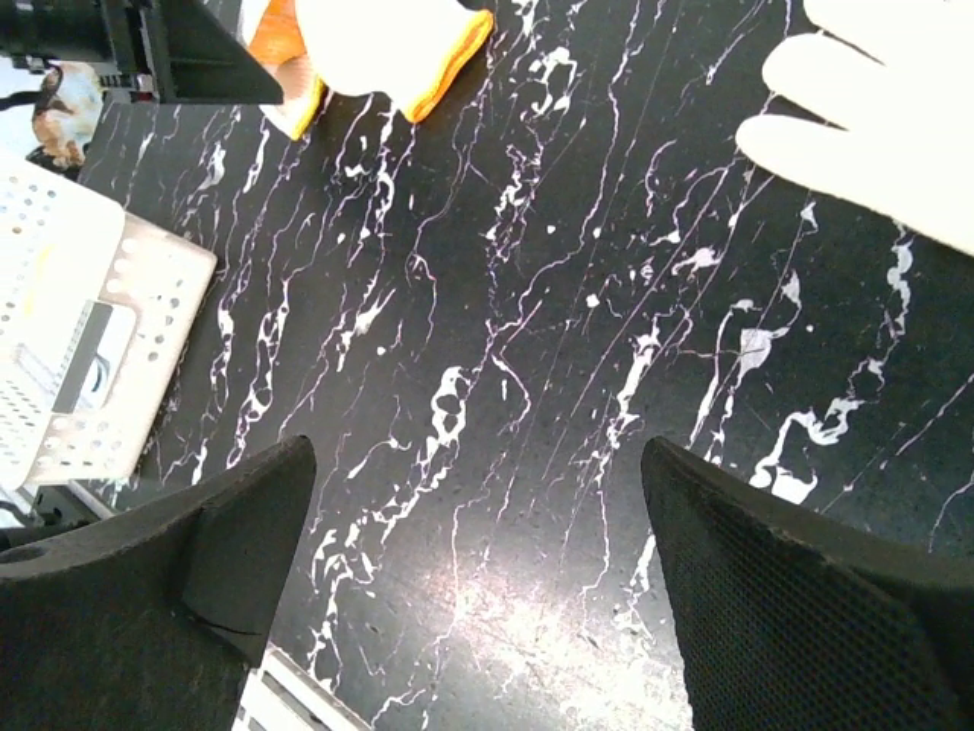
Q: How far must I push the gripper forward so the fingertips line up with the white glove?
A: 138 mm.
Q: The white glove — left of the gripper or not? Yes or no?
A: No.
